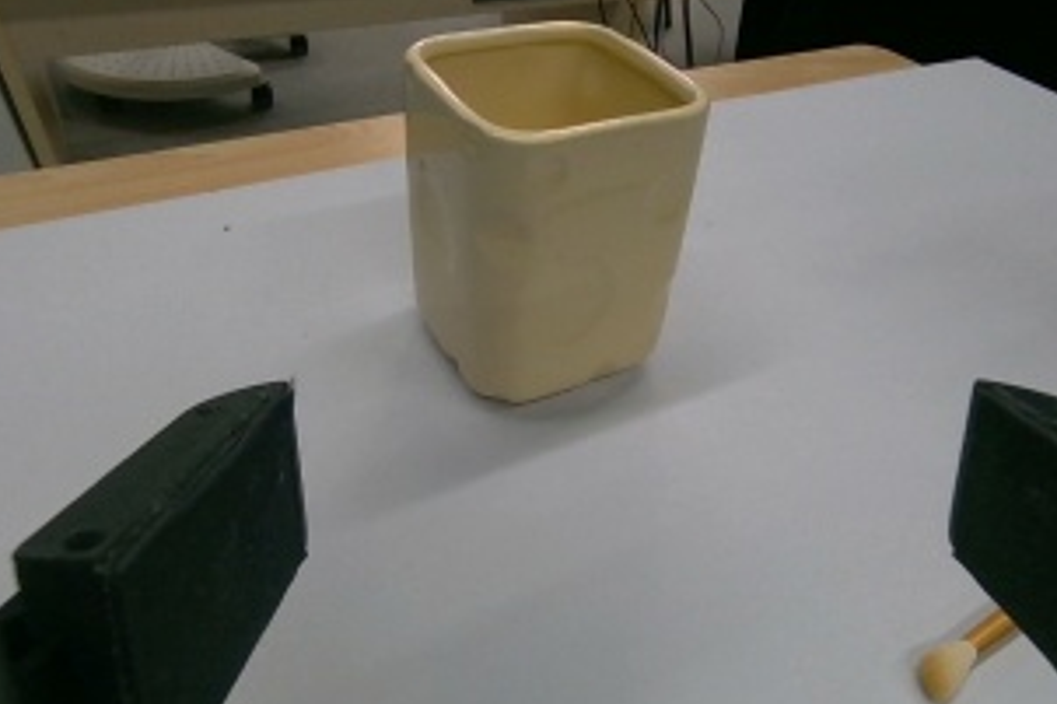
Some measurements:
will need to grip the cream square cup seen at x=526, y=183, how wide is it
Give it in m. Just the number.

0.10

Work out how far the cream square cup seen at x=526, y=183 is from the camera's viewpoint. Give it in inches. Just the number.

8

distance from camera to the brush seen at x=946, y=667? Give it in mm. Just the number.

212

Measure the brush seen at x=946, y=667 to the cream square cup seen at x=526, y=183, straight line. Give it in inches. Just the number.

7

